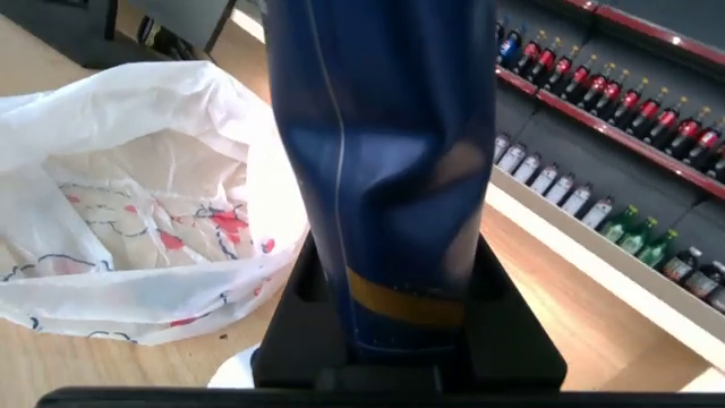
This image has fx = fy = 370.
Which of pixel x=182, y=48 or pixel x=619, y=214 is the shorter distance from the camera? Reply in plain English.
In the depth comparison of pixel x=182, y=48 and pixel x=619, y=214, the closer one is pixel x=182, y=48.
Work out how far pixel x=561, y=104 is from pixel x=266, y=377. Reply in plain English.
Taking depth into account, pixel x=561, y=104 and pixel x=266, y=377 are 173.1 centimetres apart.
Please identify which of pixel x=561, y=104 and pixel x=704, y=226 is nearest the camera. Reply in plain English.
Out of pixel x=561, y=104 and pixel x=704, y=226, closest to the camera is pixel x=704, y=226.
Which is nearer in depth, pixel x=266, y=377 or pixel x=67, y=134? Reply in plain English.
Looking at pixel x=266, y=377 and pixel x=67, y=134, the camera sits closer to pixel x=266, y=377.
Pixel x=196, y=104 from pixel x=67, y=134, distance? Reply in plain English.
A straight line from pixel x=196, y=104 to pixel x=67, y=134 would be 13.0 centimetres long.
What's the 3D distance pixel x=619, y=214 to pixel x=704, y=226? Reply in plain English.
Measured in 3D, the distance from pixel x=619, y=214 to pixel x=704, y=226 is 24.4 centimetres.
